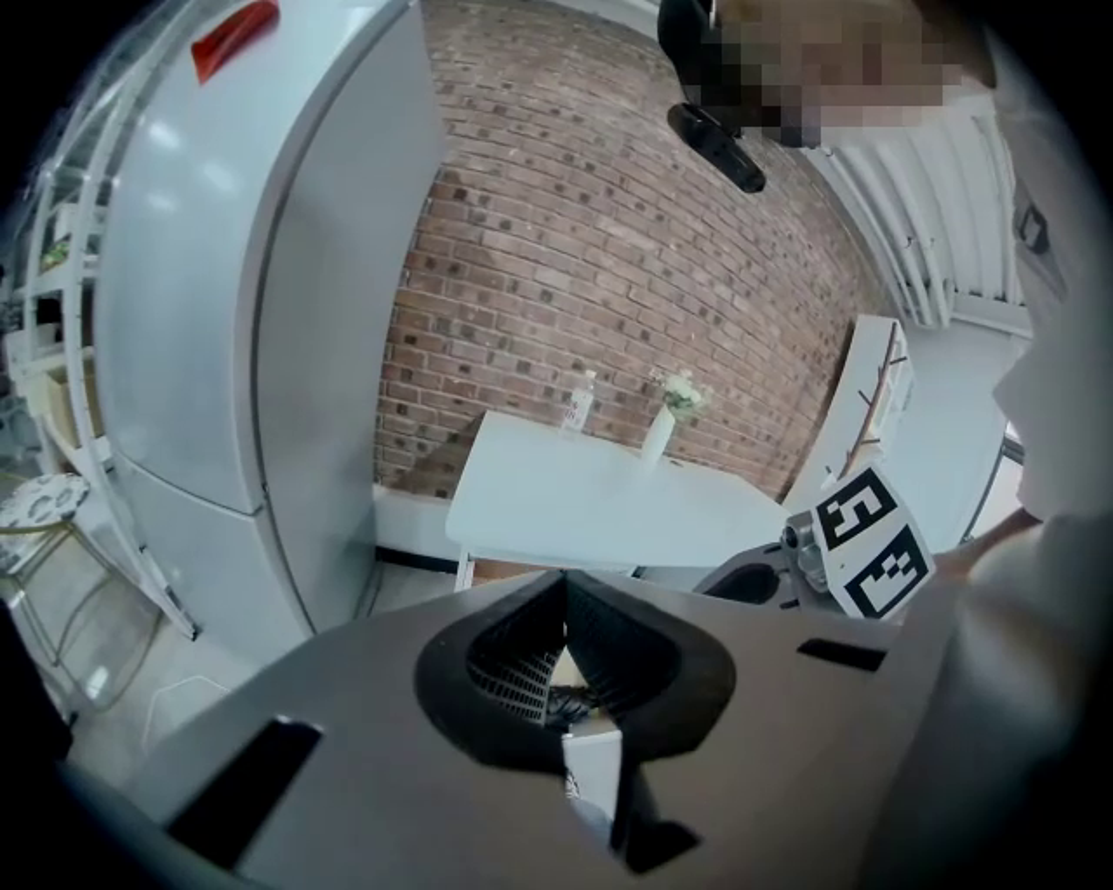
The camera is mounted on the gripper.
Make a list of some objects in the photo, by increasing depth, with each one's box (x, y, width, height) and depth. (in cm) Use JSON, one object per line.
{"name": "white vase with flowers", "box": [640, 370, 70, 98], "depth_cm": 75.7}
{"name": "clear plastic bottle", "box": [560, 370, 36, 63], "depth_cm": 75.9}

